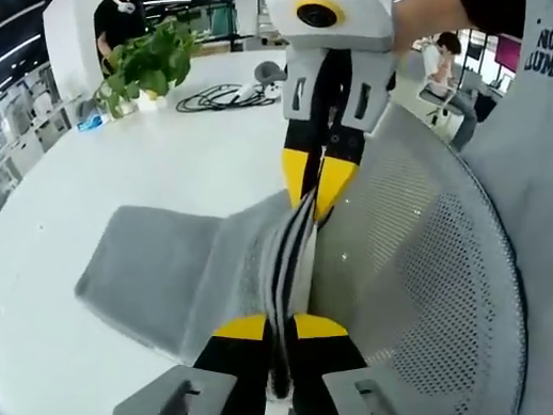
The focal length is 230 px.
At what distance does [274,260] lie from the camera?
0.130 meters

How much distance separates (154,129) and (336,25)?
0.588m

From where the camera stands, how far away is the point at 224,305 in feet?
0.726

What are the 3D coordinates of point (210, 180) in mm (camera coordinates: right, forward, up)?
(-112, 373, 45)

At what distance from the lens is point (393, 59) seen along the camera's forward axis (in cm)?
11.4

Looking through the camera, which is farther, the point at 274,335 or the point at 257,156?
the point at 257,156

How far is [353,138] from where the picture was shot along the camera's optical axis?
14.0 cm

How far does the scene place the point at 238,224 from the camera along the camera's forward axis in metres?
0.289

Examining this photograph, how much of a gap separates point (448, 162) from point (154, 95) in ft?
2.460

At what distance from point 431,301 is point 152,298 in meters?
0.295

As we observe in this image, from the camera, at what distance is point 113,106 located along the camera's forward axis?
0.527m

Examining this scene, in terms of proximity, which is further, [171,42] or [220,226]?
[171,42]

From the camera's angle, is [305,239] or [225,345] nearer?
[225,345]

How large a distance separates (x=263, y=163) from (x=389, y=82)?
11.58 inches

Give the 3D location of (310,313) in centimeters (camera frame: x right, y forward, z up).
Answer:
(3.5, 22.3, -11.3)

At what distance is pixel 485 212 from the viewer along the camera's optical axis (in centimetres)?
11.7

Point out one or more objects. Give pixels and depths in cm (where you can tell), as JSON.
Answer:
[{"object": "potted plant", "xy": [147, 59], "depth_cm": 47.6}, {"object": "white table", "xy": [83, 176]}, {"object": "grey towel", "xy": [163, 272], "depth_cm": 25.6}]

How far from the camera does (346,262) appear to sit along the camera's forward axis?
0.809ft
